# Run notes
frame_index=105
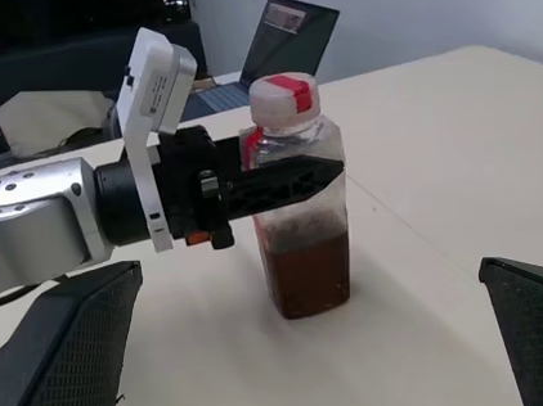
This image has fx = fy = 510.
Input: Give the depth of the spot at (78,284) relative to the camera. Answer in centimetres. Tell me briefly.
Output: Depth: 8.2 cm.
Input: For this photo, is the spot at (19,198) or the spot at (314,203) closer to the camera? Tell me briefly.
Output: The spot at (19,198) is nearer the lens.
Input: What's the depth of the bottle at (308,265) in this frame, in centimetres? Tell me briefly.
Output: Maybe 34.1 cm.
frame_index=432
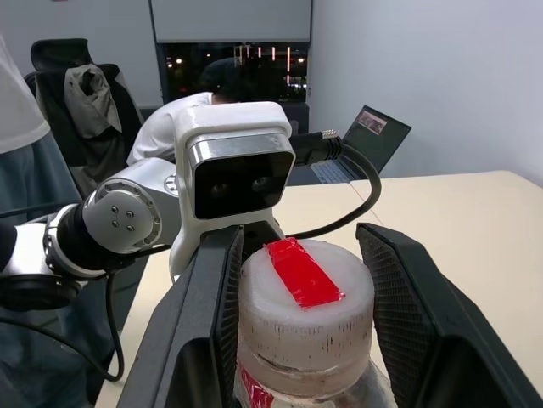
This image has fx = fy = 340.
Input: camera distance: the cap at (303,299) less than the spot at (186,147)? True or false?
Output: true
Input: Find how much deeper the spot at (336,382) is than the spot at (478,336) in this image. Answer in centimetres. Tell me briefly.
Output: 2.4 cm behind.
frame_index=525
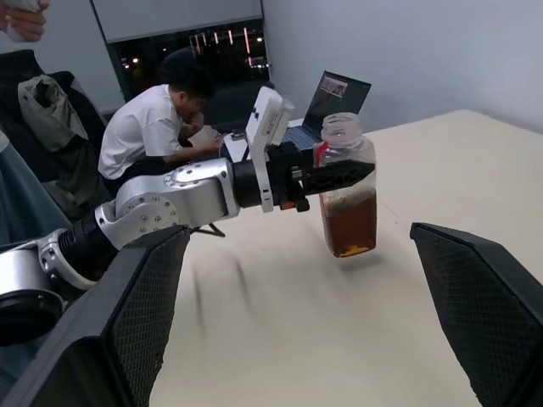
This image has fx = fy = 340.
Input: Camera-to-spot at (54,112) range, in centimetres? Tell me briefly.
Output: 101.6 cm from the camera.
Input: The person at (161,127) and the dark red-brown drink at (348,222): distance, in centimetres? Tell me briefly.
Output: It's about 89.0 cm.
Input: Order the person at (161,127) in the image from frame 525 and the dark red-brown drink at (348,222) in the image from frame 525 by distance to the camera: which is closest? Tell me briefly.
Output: That's the dark red-brown drink.
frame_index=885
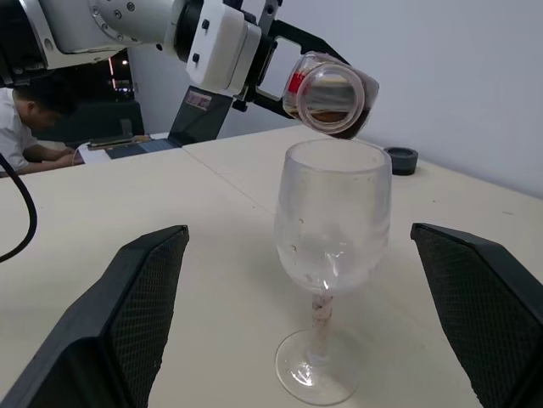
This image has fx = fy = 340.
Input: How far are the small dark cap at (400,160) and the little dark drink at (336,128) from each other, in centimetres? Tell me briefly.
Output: It comes to 44.9 cm.
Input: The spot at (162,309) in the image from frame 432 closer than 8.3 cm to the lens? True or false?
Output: true
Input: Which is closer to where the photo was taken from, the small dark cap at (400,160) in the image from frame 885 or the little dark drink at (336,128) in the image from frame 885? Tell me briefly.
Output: Should be the little dark drink.
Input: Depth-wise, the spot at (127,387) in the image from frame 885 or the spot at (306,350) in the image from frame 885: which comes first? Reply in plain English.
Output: Should be the spot at (127,387) in the image from frame 885.
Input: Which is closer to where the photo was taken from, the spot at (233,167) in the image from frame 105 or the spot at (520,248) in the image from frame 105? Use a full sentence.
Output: The spot at (233,167) in the image from frame 105 is closer to the camera.
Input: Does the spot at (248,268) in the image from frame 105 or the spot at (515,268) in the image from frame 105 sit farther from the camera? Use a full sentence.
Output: The farther one is the spot at (248,268) in the image from frame 105.
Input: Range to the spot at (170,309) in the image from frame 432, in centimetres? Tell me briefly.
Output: That's 6.5 cm.
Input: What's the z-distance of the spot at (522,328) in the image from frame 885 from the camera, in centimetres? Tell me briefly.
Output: 6.1 cm or so.
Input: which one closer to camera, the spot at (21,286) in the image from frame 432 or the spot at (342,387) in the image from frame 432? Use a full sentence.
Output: The nearer one is the spot at (342,387) in the image from frame 432.
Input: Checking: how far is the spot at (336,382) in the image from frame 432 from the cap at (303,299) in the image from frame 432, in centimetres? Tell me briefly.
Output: Approximately 2.3 cm.
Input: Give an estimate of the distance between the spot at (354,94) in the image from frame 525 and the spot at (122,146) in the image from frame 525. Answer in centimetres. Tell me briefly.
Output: Roughly 75.6 cm in a straight line.
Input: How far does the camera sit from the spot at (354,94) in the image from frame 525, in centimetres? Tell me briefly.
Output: Maybe 90.5 cm.
